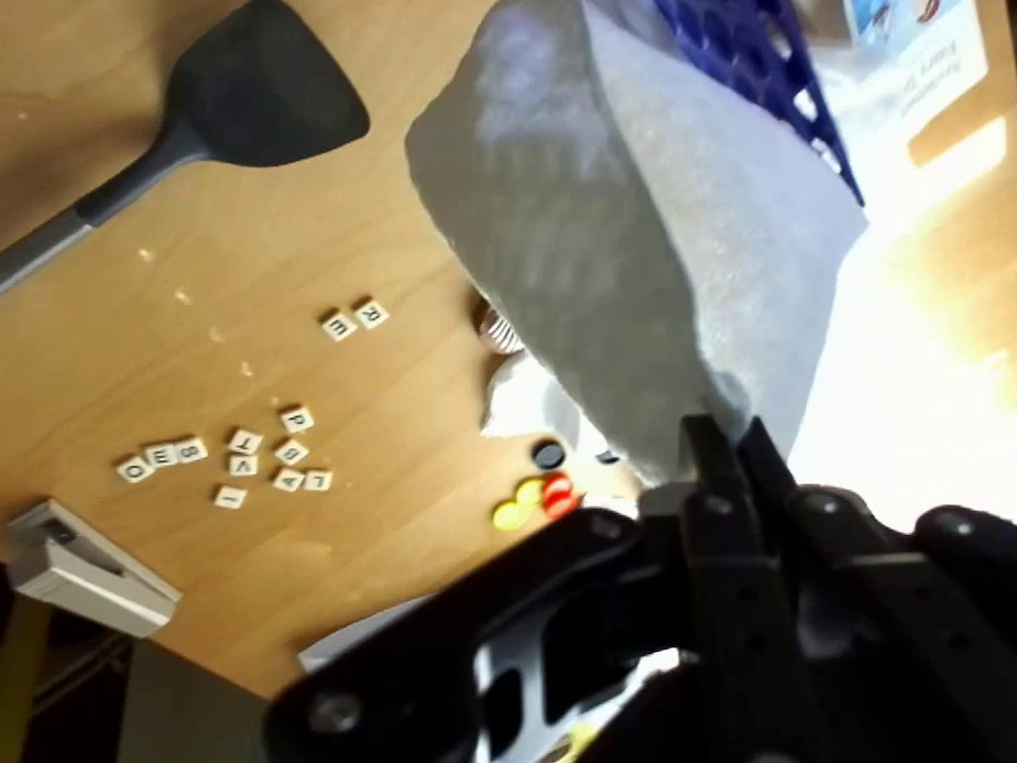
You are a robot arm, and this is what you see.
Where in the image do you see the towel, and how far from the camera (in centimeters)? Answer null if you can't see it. (x=578, y=211), 17.6 cm
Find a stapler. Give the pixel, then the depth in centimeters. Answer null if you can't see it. (x=94, y=573), 62.0 cm
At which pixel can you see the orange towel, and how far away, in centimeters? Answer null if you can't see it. null
